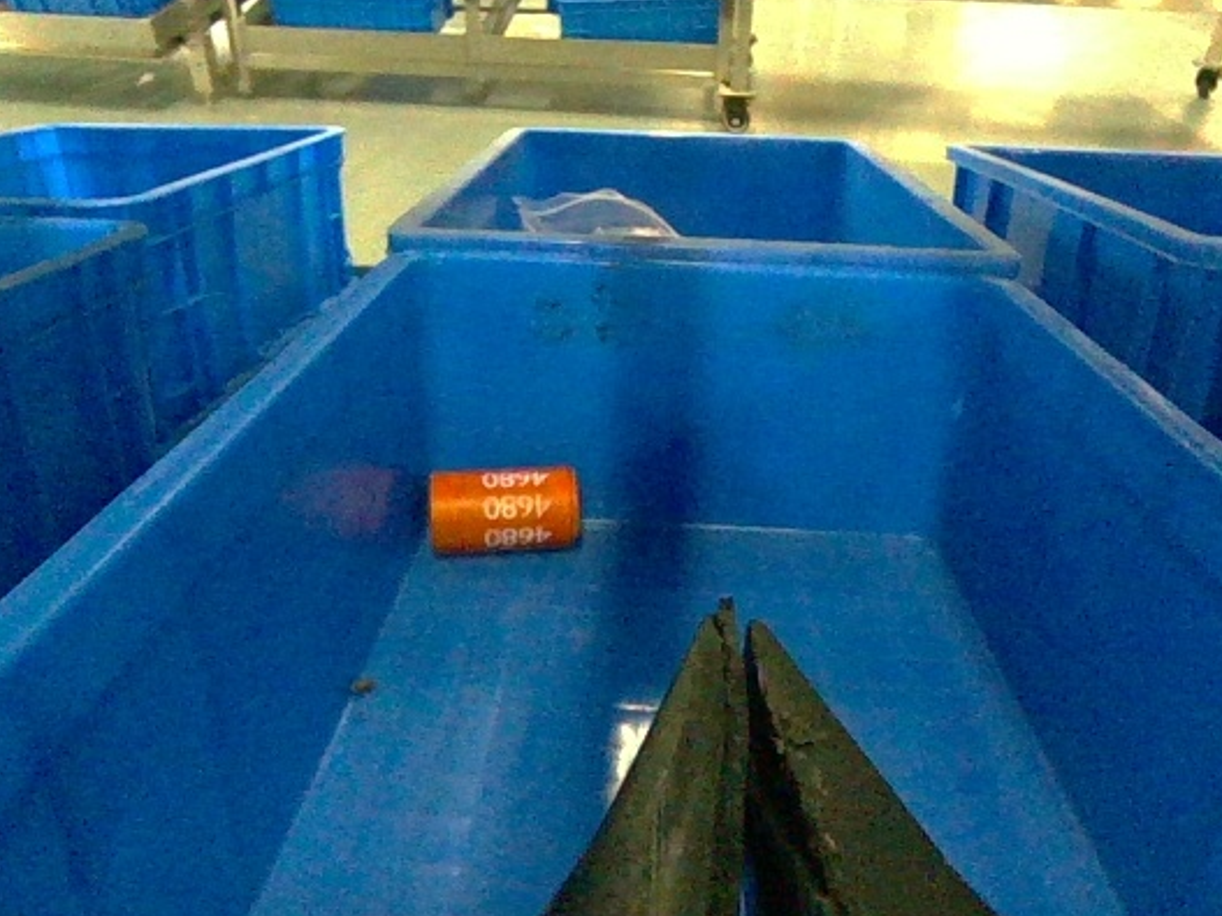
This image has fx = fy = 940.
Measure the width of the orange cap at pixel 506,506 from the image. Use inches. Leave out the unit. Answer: 1.7
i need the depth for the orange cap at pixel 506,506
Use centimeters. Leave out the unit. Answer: 49.6
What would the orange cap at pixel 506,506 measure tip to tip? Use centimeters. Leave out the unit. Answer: 8.0
